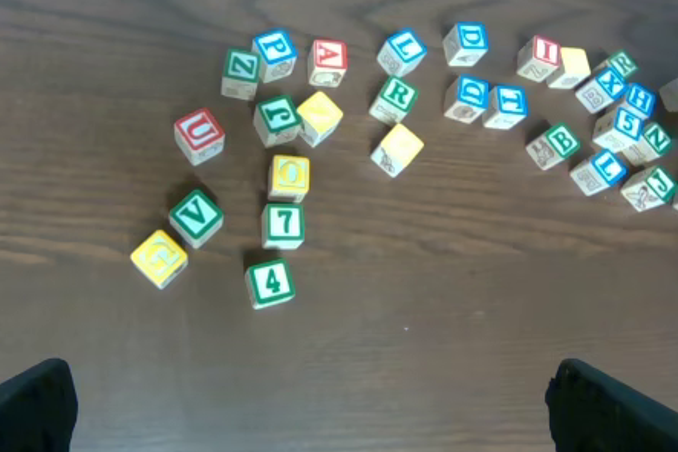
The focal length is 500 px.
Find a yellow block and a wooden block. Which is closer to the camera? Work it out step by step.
Yellow block: at (320, 112), depth ≈ 42.6 cm
Wooden block: at (159, 258), depth ≈ 36.3 cm
Depths: 36.3 < 42.6
Answer: wooden block
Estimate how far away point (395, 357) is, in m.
0.410
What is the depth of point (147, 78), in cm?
43.4
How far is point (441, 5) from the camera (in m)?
0.530
